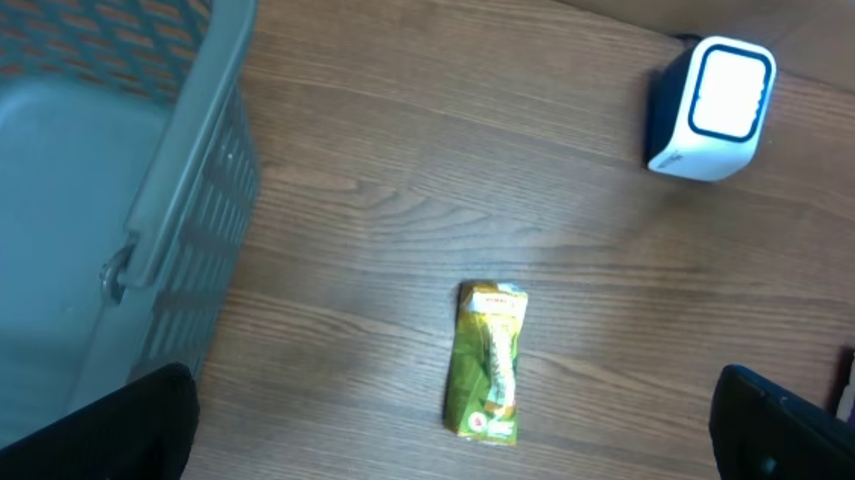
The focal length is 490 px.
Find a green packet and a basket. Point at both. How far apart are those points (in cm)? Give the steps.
Green packet: pixel (479, 408), depth ~ 41.4 cm
Basket: pixel (108, 170), depth ~ 42.7 cm
Offset in the image plane ~ 38.2 cm
Depth offset = 42.7 - 41.4 = 1.3 cm
Distance = sqrt(offset in the image plane**2 + depth offset**2) = sqrt(38.2**2 + 1.3**2) = 38.2 cm
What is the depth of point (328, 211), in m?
0.462
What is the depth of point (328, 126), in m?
0.476
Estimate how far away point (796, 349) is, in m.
0.514
